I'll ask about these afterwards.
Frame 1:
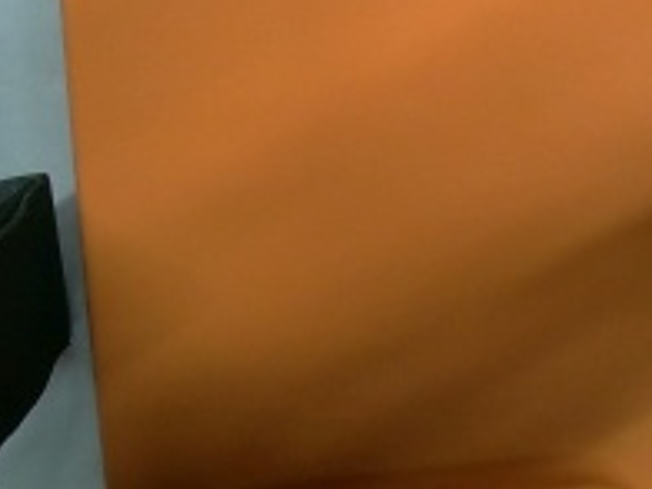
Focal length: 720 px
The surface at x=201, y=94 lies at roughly 7.8 cm from the camera.
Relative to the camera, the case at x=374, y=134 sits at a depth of 8.5 cm.
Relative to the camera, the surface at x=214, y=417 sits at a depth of 9.5 cm.
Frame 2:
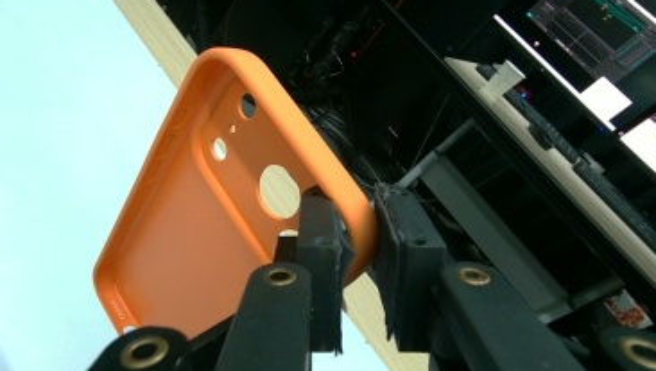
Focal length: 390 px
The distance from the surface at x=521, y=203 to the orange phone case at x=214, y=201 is 177.9 cm.
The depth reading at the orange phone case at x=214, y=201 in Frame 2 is 11.9 cm.
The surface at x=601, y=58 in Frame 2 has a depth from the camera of 124.9 cm.
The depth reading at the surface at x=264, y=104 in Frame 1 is 7.8 cm.
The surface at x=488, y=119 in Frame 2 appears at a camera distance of 95.6 cm.
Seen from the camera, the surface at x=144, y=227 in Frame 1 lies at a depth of 9.0 cm.
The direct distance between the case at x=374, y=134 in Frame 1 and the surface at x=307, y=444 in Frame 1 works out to 4.1 cm.
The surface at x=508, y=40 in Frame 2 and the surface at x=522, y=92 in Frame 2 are 20.0 cm apart.
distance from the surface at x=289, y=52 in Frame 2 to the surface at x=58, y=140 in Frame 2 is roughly 139.6 cm
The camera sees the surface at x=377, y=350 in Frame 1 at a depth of 9.3 cm.
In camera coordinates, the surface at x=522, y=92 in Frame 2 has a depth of 146.3 cm.
